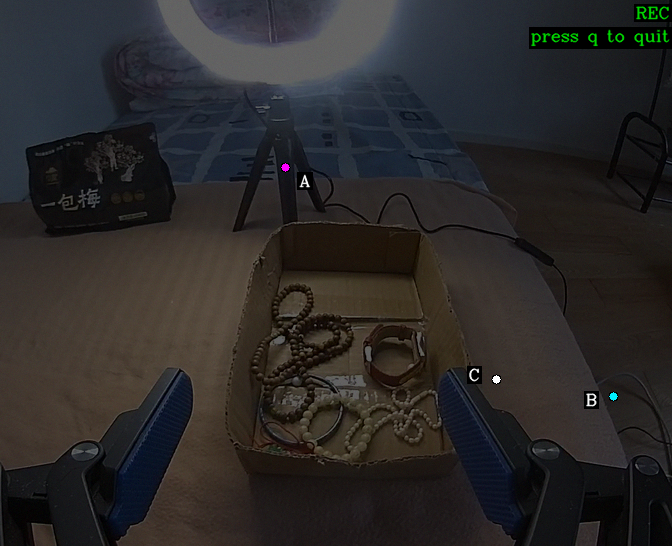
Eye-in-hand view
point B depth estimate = 65.6 cm
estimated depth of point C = 34.2 cm
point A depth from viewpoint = 43.6 cm
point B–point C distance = 58.0 cm
